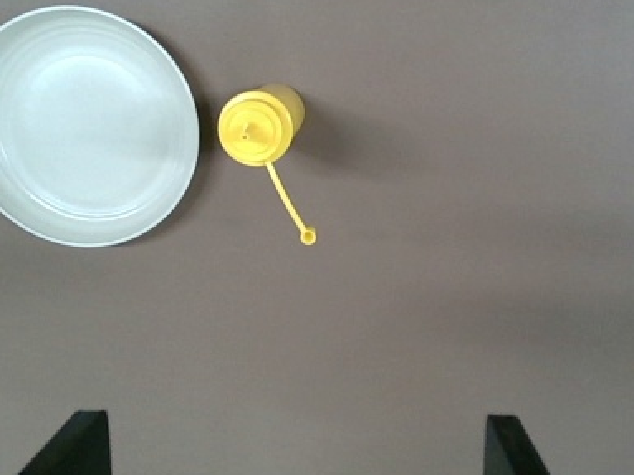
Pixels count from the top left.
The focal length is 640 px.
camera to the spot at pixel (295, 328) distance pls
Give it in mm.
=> 596 mm
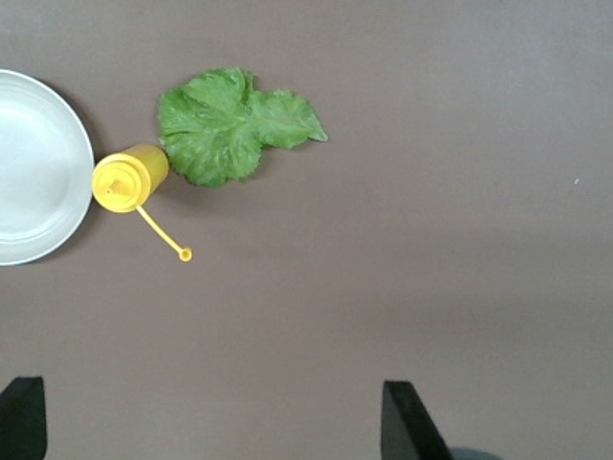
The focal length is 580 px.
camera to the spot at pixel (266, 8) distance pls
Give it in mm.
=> 561 mm
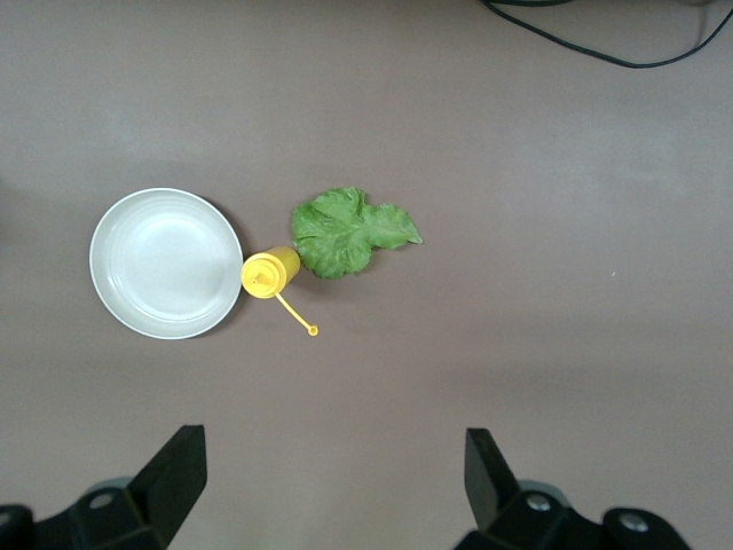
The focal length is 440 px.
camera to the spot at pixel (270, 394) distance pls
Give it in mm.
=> 629 mm
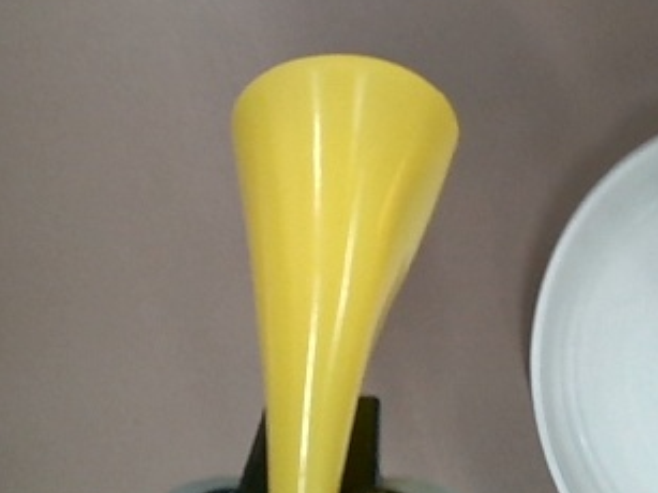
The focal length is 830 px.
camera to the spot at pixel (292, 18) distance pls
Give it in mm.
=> 352 mm
